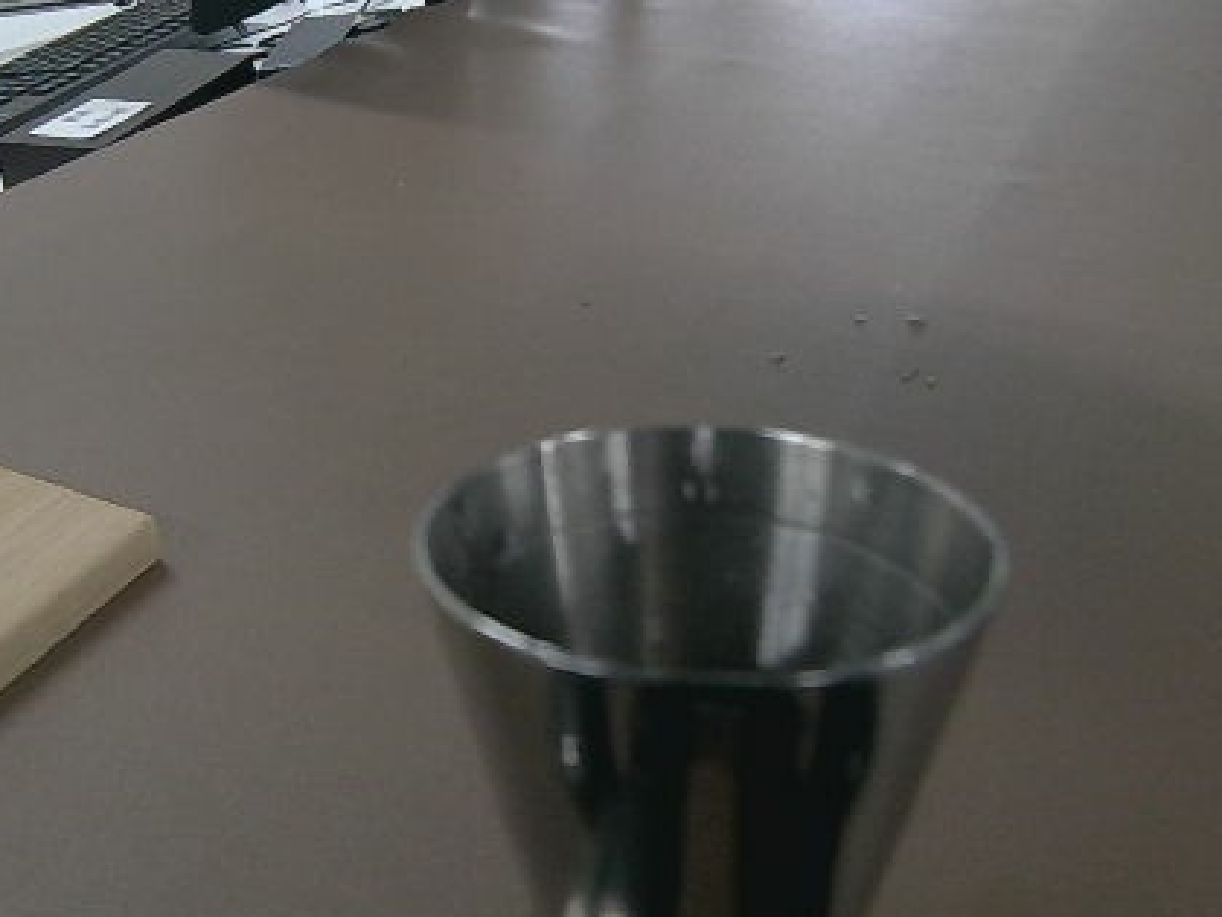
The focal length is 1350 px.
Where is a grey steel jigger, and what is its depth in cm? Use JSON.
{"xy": [717, 636], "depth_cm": 12.5}
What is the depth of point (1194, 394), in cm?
52.1
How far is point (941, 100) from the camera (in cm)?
85.3
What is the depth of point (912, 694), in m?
0.093
